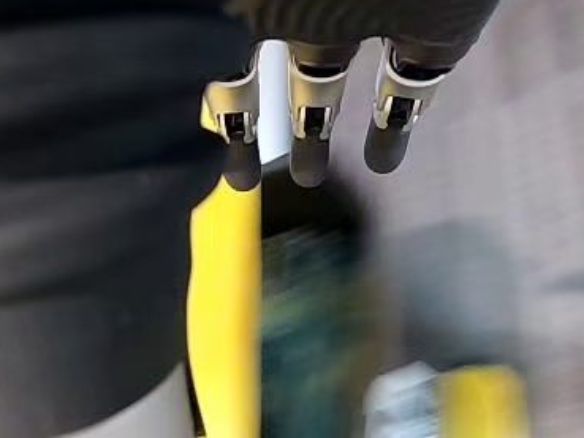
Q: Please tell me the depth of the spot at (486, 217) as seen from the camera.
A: Around 627 mm.
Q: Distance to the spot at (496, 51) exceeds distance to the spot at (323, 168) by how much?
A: Around 504 mm.
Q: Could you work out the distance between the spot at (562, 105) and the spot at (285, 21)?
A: Around 647 mm.
